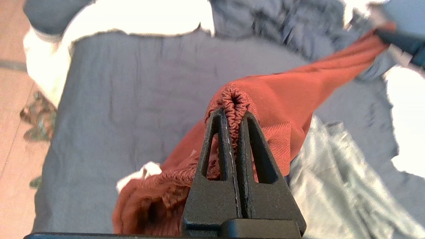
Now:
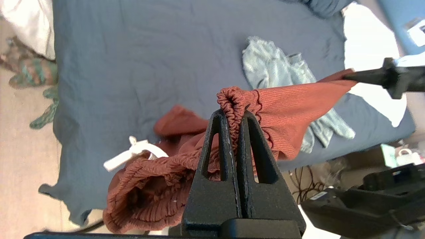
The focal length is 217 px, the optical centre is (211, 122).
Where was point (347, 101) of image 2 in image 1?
[405, 184]
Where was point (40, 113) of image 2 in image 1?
hidden
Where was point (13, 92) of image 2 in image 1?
[24, 145]
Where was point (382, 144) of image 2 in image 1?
out of view
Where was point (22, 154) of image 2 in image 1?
[11, 218]
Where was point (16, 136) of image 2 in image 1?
[11, 195]
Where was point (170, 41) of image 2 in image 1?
[187, 105]
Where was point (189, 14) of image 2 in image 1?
[212, 76]
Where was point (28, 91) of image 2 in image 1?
[40, 145]
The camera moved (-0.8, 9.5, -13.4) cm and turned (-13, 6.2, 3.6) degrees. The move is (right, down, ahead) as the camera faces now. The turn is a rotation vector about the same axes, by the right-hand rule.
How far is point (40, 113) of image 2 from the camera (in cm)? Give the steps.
Match in image 1: hidden, so can't triangulate
Depth ≈ 103.9 cm
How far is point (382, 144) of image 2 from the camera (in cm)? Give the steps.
Match in image 1: out of view, so can't triangulate
Depth ≈ 114.4 cm
